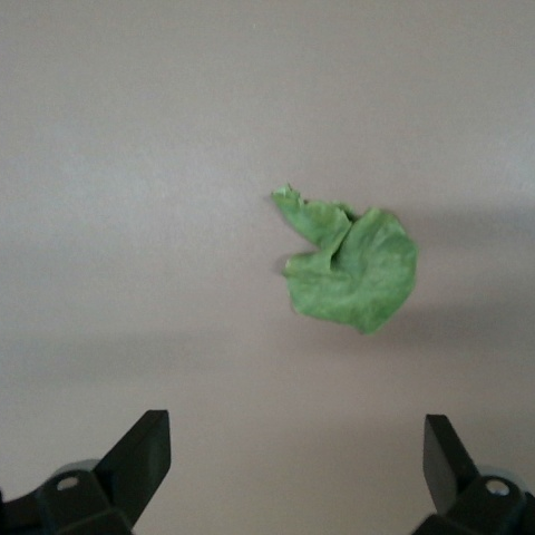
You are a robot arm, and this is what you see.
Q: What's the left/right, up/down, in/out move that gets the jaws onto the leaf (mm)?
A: Right by 30 millimetres / up by 49 millimetres / forward by 189 millimetres
